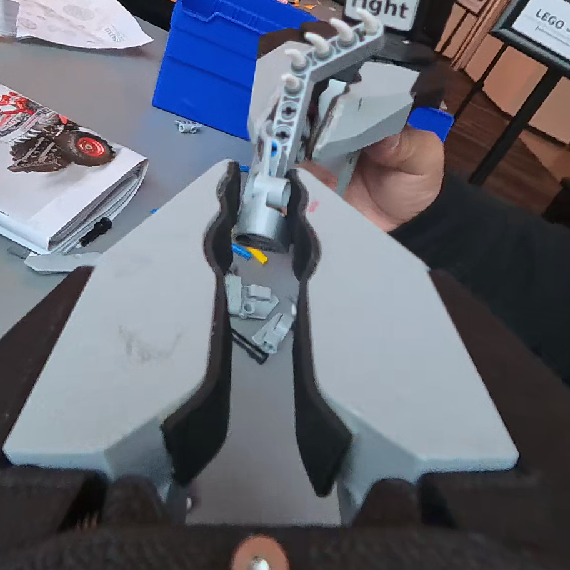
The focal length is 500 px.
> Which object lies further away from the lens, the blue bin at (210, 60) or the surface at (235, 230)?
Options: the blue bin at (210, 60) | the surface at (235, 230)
the blue bin at (210, 60)
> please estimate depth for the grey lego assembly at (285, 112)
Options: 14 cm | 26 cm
14 cm
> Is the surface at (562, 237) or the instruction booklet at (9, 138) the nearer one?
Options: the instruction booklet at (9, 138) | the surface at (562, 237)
the instruction booklet at (9, 138)
